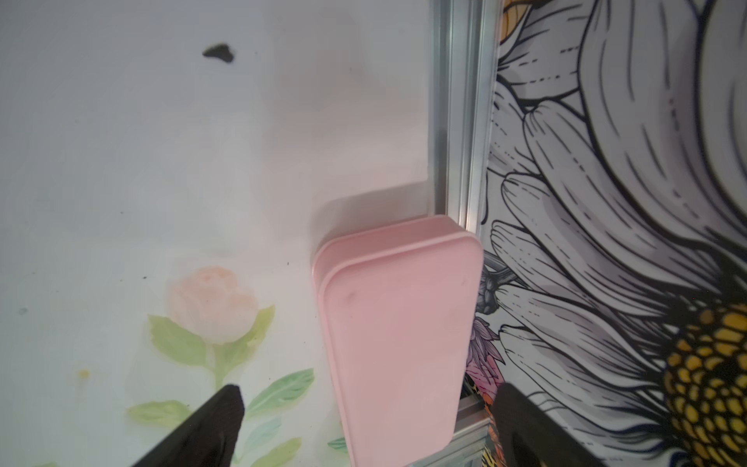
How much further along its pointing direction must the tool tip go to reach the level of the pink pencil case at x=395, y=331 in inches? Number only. 1.8
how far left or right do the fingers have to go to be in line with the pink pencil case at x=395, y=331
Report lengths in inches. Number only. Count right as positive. +0.6
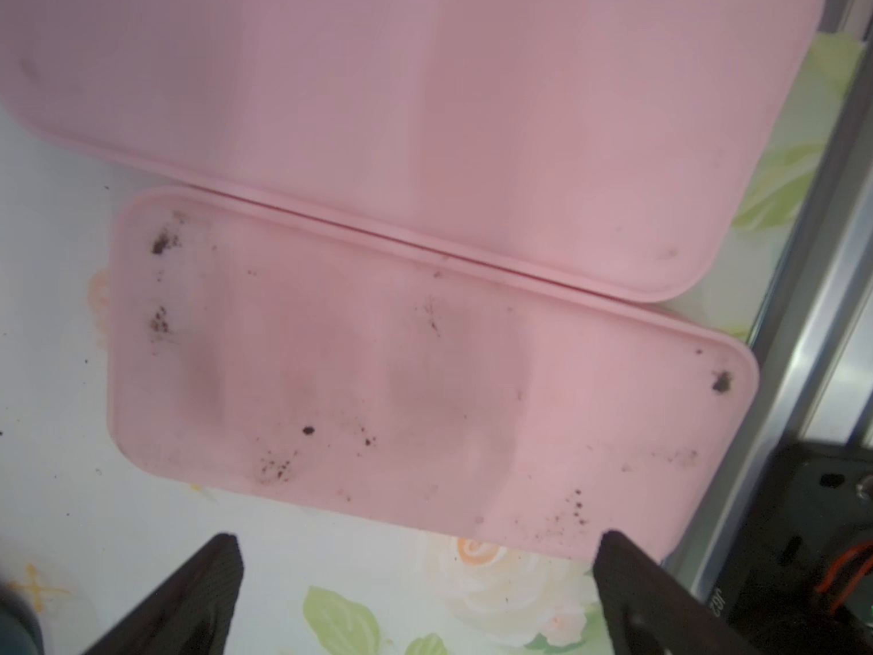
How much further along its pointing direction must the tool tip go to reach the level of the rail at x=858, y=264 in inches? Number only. 2.8
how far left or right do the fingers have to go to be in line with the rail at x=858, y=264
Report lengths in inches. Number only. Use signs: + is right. +6.1
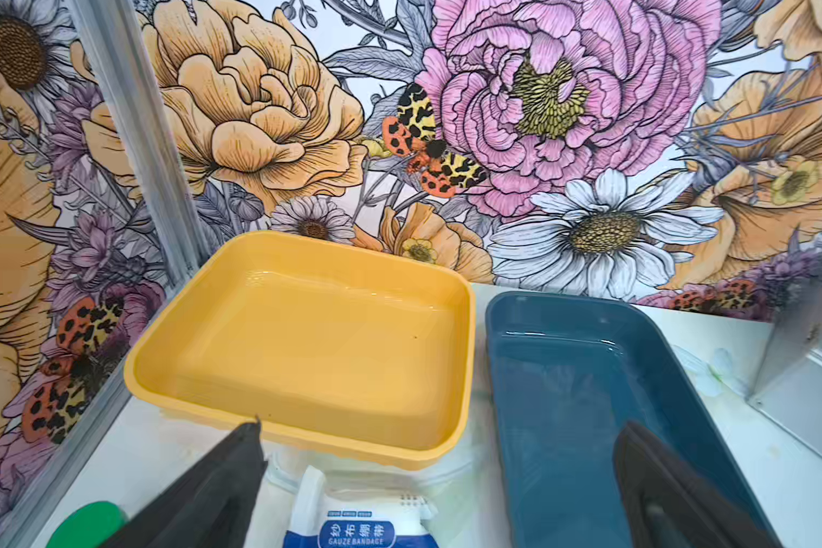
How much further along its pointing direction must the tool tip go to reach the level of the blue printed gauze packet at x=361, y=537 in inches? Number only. 4.3
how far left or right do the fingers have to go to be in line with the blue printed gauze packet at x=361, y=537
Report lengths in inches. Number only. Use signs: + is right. -2.7
